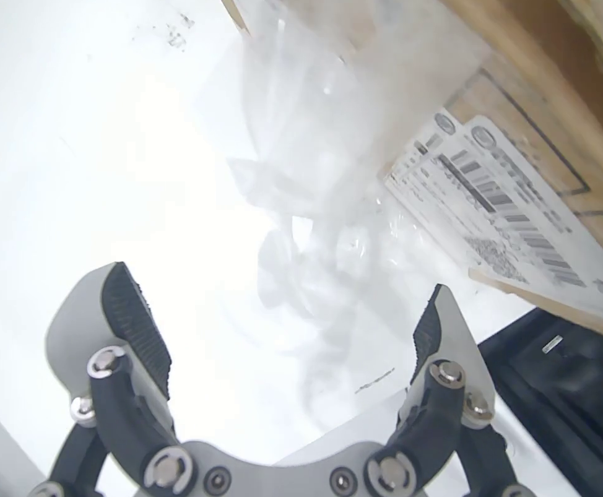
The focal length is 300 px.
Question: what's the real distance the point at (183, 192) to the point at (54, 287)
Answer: ~6.1 inches

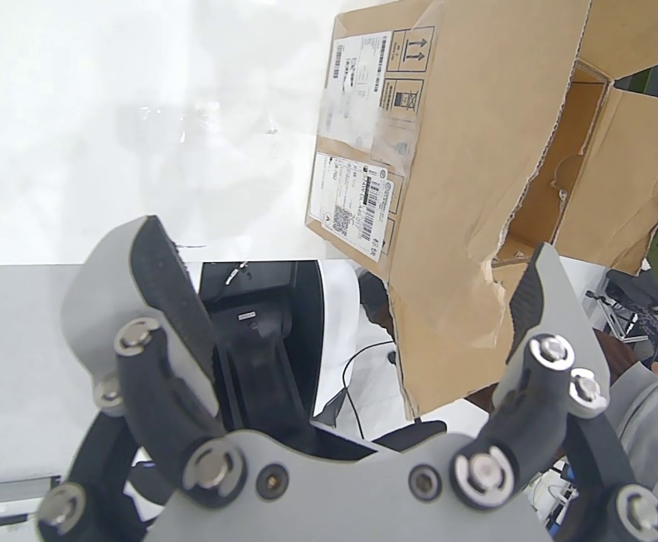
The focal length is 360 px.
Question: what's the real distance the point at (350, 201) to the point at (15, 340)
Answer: ~38.0 inches

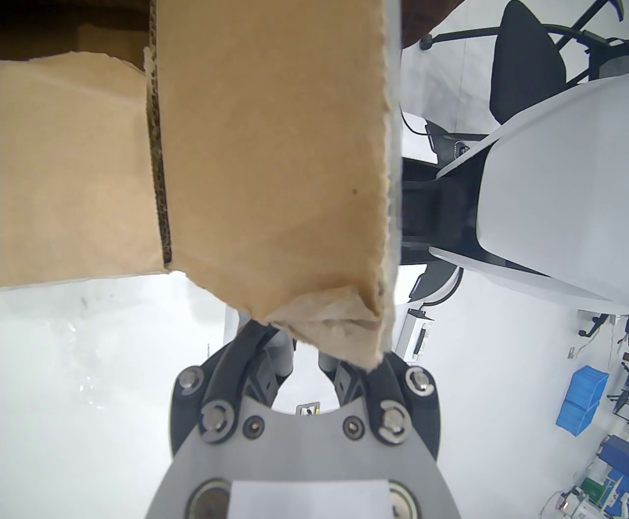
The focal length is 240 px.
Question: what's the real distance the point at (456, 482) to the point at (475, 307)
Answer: ~57.0 inches

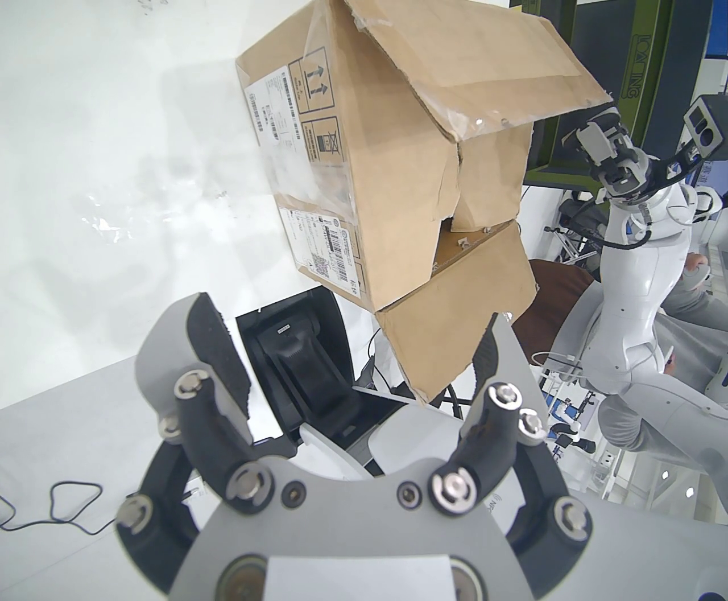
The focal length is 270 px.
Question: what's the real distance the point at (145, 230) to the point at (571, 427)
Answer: ~206.8 inches

